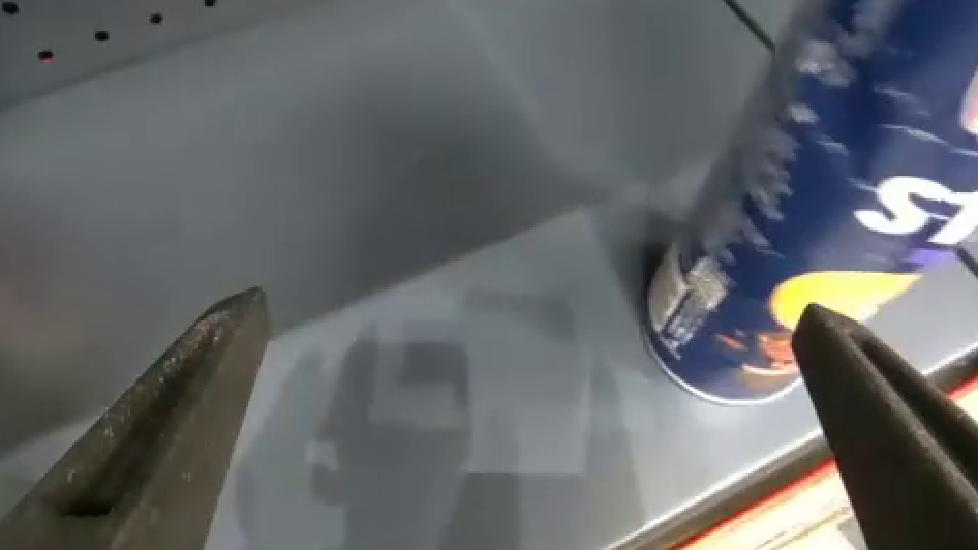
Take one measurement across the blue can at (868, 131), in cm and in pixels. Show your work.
True size ≈ 5.8 cm
Edges: (790, 33), (957, 243)
Size in pixels = sqrt((957 - 790)^2 + (243 - 33)^2) = 268 px
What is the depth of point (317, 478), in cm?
23.3
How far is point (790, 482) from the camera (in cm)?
24.3
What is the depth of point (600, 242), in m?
0.275
